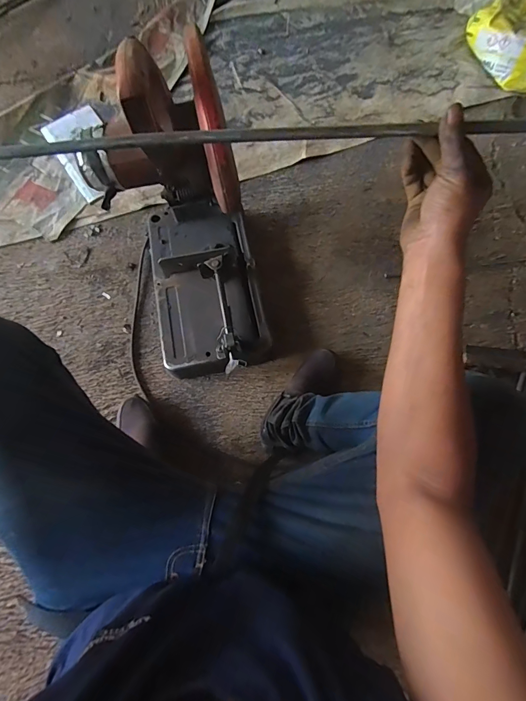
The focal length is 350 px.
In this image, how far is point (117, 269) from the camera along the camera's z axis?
38.65 inches

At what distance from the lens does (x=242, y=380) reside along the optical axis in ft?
2.819

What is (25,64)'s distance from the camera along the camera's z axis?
49.40 inches

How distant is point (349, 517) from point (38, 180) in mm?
1280

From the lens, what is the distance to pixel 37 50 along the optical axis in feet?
4.113

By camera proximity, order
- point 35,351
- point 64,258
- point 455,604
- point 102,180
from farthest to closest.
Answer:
point 64,258
point 102,180
point 35,351
point 455,604

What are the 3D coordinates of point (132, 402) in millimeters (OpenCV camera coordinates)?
(-296, 118, 803)

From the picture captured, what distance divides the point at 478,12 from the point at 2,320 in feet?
5.132

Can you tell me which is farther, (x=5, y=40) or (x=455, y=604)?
(x=5, y=40)

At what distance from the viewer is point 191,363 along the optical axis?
2.658ft

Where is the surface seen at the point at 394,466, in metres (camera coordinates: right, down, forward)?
(0.129, 0.113, 0.345)

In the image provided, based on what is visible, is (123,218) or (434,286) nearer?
(434,286)

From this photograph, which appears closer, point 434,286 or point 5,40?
point 434,286

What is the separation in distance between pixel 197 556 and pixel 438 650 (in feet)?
0.903

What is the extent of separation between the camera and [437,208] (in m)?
0.332

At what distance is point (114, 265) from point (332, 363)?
26.03 inches

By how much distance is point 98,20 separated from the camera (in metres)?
1.273

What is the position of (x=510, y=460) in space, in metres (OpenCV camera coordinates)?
(0.525, 0.234, 0.749)

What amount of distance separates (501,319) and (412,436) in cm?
71.3

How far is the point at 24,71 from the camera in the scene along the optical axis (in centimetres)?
125.1

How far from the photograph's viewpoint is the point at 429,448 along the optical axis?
32.5cm

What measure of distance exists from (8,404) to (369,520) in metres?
0.469

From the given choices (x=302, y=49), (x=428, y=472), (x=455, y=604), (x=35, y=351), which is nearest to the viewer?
(x=455, y=604)
